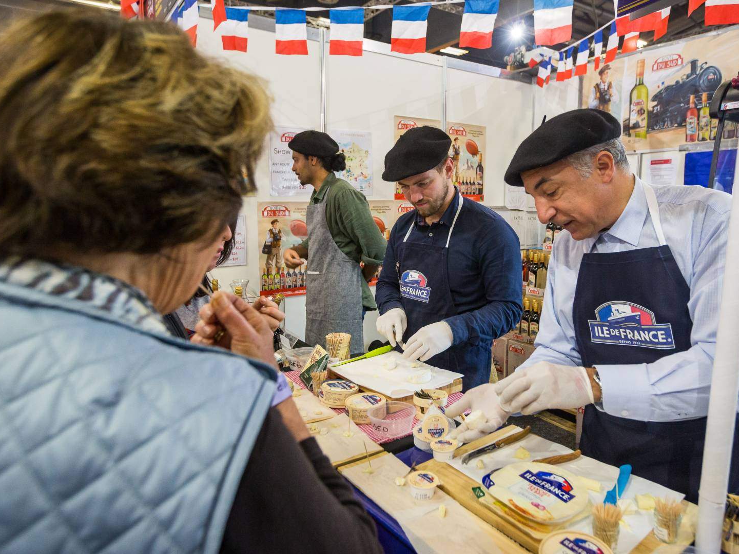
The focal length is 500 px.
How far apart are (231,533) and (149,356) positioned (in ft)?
0.78

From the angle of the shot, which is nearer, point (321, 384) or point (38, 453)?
point (38, 453)

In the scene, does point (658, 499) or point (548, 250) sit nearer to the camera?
point (658, 499)

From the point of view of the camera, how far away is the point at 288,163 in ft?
14.0

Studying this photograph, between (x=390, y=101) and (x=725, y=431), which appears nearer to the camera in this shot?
(x=725, y=431)

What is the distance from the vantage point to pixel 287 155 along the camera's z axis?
426 centimetres

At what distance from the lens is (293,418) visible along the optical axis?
2.65 feet

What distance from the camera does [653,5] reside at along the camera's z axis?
12.9ft

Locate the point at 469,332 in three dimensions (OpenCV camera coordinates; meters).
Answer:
(0.48, 0.26, 2.33)

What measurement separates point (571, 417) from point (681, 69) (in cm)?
324

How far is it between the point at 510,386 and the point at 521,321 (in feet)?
11.5

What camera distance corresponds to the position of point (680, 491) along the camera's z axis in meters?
1.59

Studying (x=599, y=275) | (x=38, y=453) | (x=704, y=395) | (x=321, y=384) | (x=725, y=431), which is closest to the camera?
(x=38, y=453)

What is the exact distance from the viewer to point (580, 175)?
1.63 metres

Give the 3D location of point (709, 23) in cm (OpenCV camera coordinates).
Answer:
(175, -131, 241)

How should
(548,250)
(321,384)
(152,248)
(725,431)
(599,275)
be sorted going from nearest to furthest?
(152,248) → (725,431) → (599,275) → (321,384) → (548,250)

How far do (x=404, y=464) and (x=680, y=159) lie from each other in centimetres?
404

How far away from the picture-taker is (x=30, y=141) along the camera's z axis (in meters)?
0.61

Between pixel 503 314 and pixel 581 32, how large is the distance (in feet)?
20.4

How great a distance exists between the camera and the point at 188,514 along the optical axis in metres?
0.59

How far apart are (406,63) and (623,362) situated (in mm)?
3939

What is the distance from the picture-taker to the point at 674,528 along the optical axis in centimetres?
105

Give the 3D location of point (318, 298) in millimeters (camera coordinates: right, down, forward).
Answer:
(-385, 172, 3948)
